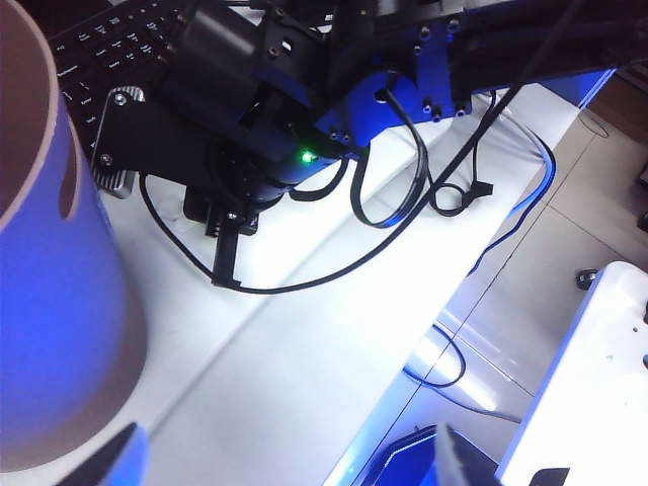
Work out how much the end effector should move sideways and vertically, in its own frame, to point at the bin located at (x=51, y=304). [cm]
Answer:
left 10.2, down 2.9
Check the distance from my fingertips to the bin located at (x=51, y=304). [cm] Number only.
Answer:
13.4
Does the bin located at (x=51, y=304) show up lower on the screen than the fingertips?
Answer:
no
